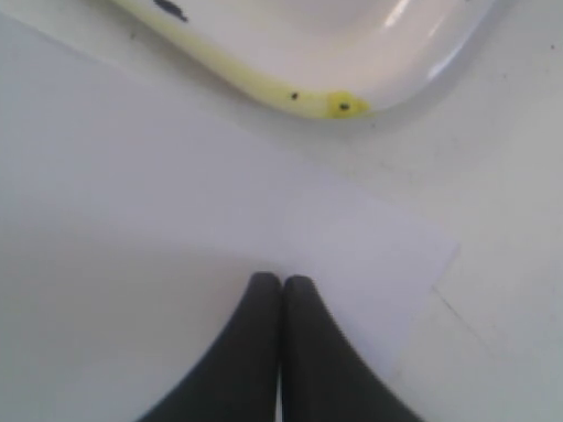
- Locate the tray and estimate the distance from the camera (centimetres).
- <307, 98>, 12 cm
- distance camera point <170, 38>
No need to be exact.
- 12 cm
- How far back from the lens is the can at <327, 176>? No need to be exact.
- no can in this image
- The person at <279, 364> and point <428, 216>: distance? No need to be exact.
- no person visible
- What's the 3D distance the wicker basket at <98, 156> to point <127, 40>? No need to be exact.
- not visible
- In this picture, how far from the camera is the white paper sheet at <153, 181>? No need to be exact.
- 13 cm
